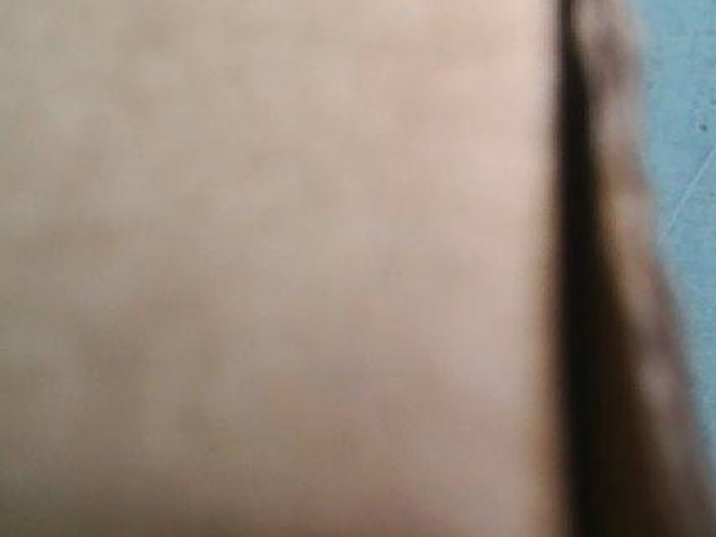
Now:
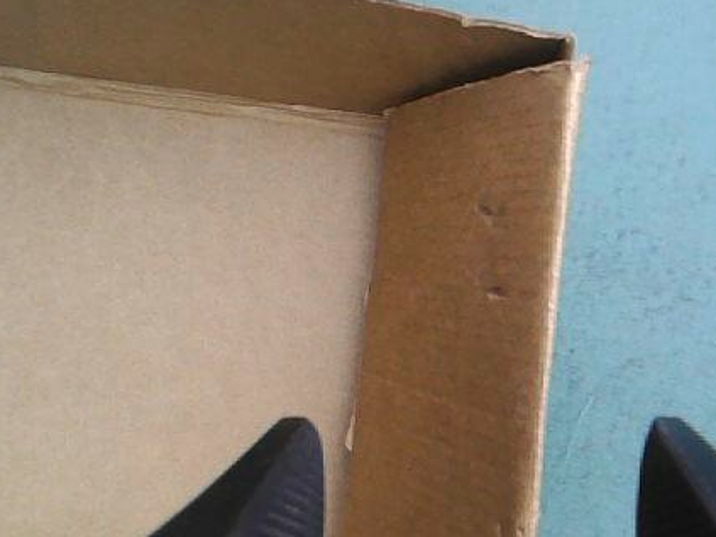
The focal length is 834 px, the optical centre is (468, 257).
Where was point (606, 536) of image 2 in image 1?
out of view
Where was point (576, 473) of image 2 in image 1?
out of view
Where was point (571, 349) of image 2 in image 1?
out of view
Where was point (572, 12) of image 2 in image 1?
out of view
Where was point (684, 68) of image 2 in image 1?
out of view
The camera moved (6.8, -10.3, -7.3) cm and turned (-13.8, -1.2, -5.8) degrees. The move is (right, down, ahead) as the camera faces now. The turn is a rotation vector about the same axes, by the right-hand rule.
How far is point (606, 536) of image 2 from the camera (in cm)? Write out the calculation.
Match in image 1: out of view, so can't triangulate
Depth by eye ≈ 30.4 cm
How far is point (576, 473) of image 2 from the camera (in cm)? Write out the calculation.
Match in image 1: out of view, so can't triangulate
Depth by eye ≈ 30.5 cm
